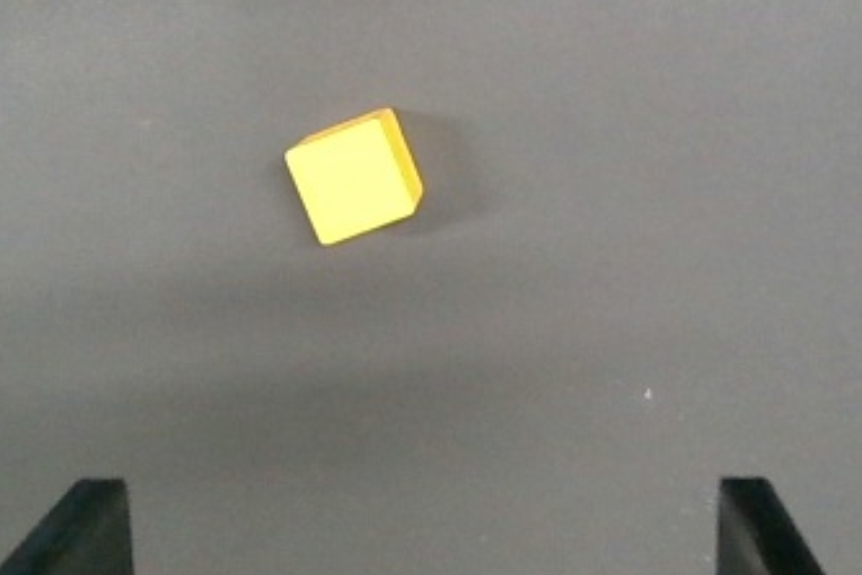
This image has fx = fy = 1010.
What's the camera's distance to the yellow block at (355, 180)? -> Close to 48.9 cm.
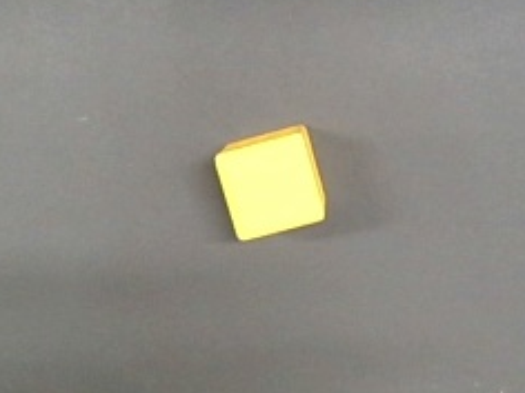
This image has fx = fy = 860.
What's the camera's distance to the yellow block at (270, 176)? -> Close to 47.3 cm.
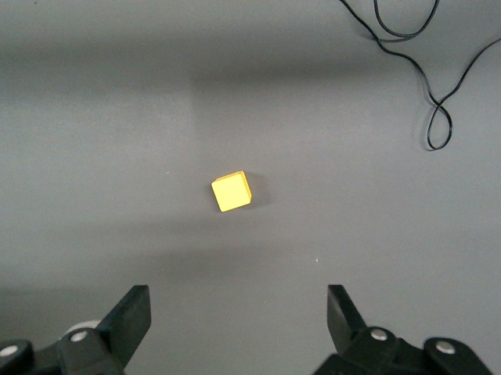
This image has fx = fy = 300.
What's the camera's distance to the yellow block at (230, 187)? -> Close to 48.7 cm.
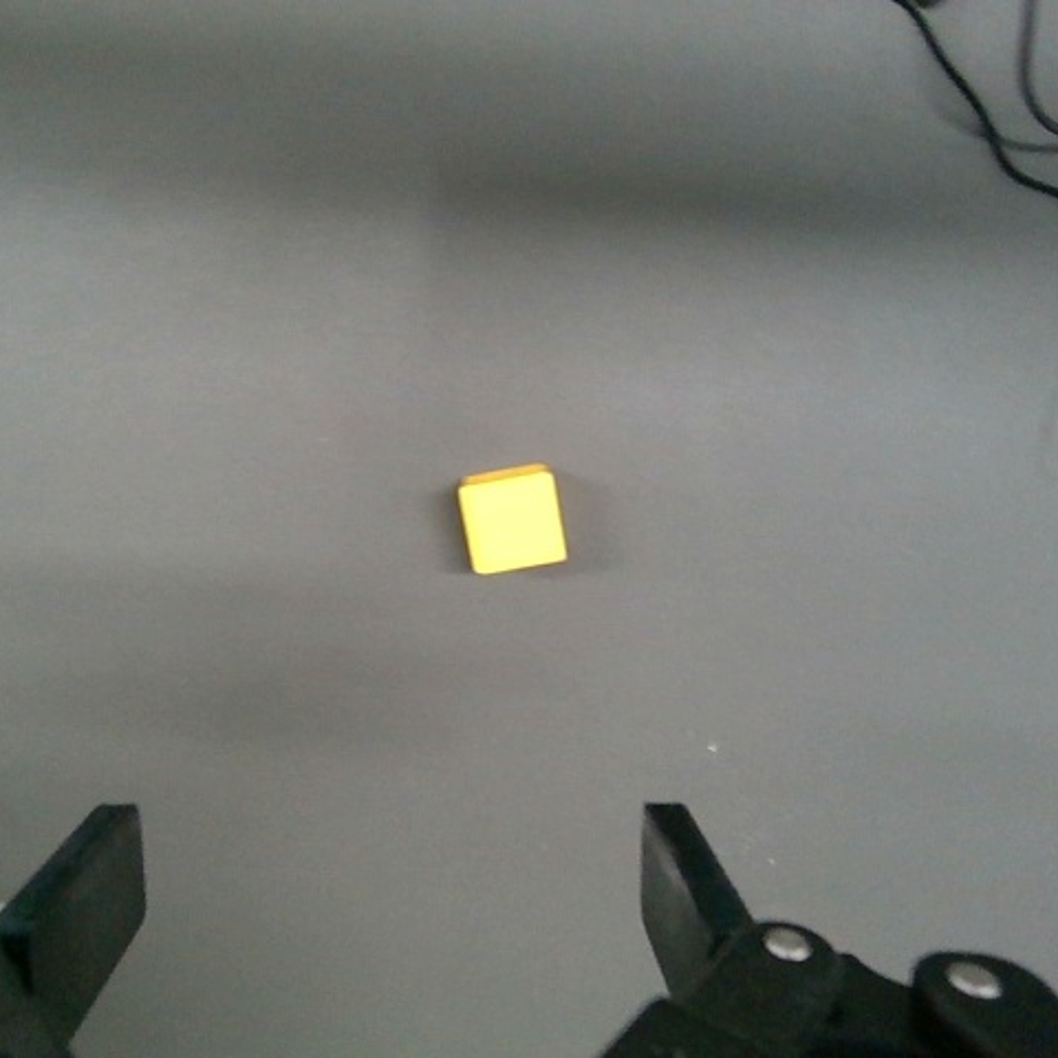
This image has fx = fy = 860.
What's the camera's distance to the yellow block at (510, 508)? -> Close to 47.2 cm.
